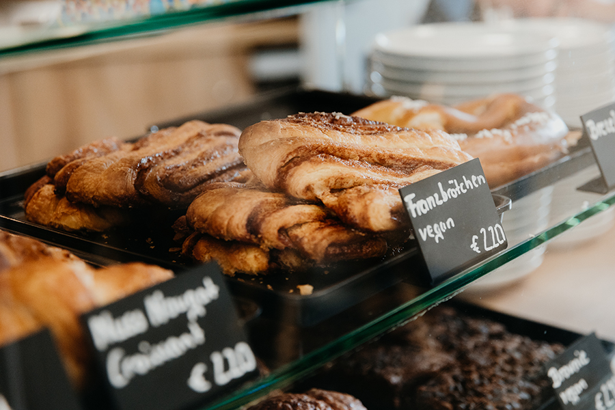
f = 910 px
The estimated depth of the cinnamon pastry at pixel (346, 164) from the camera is 55cm.
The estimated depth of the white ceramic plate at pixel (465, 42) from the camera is 91cm.
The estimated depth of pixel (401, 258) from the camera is 54cm.
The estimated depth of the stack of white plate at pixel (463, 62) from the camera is 81cm.
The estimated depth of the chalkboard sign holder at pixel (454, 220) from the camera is 54cm.
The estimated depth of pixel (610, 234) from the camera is 88cm.
